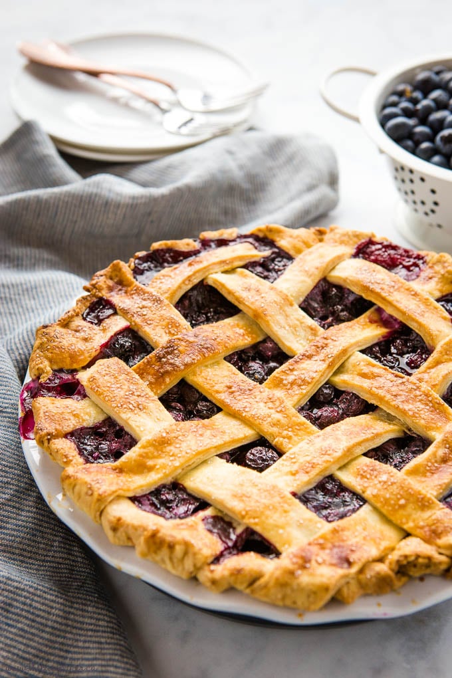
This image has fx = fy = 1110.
Distance from the colander handle at (332, 75) to the white ceramic plate at (115, 107)? In mm, please. Answer: 165
Actual length of the white ceramic plate at (115, 107), please. In mm, please. Answer: 168
Tell me the distance from the viewpoint to the white ceramic plate at (115, 107). In mm, please. Answer: 783
